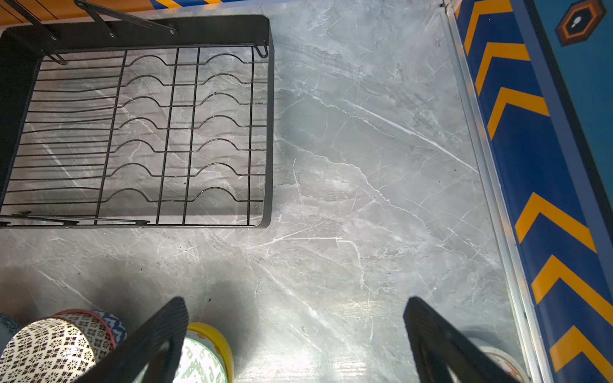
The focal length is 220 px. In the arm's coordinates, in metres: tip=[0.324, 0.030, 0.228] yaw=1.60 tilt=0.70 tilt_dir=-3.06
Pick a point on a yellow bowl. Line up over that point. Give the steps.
Yellow bowl: at (203, 329)
Spot straight below the gripper: (304, 261)
Gap right in the picture ≈ -0.116 m
Gap up in the picture ≈ -0.065 m
Picture right, in the arm's axes = (cos(yaw), sin(yaw)) = (cos(1.60), sin(1.60)) = (-0.029, 1.000)
Picture up, in the arm's axes = (-sin(yaw), cos(yaw)) = (-1.000, -0.029)
Move = gap right × picture right + gap up × picture up = -0.116 × (-0.029, 1.000) + (-0.065) × (-1.000, -0.029) = (0.068, -0.114) m
Goal = tip + move = (0.324, 0.030) + (0.068, -0.114) = (0.392, -0.084) m
Length of the move = √(0.068² + (-0.114)²) = 0.133 m
Lined up before the move (within 0.02 m)? 0.133 ≥ 0.02, so no
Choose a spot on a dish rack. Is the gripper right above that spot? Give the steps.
Dish rack: at (137, 112)
Spot straight below the gripper: (304, 261)
Gap right in the picture ≈ -0.274 m
Gap up in the picture ≈ 0.222 m
Picture right, in the arm's axes = (cos(yaw), sin(yaw)) = (cos(1.60), sin(1.60)) = (-0.029, 1.000)
Picture up, in the arm's axes = (-sin(yaw), cos(yaw)) = (-1.000, -0.029)
Move = gap right × picture right + gap up × picture up = -0.274 × (-0.029, 1.000) + 0.222 × (-1.000, -0.029) = (-0.214, -0.280) m
Goal = tip + move = (0.324, 0.030) + (-0.214, -0.280) = (0.110, -0.250) m
Length of the move = √((-0.214)² + (-0.280)²) = 0.352 m
Lined up (within 0.02 m)? 0.352 ≥ 0.02, so no
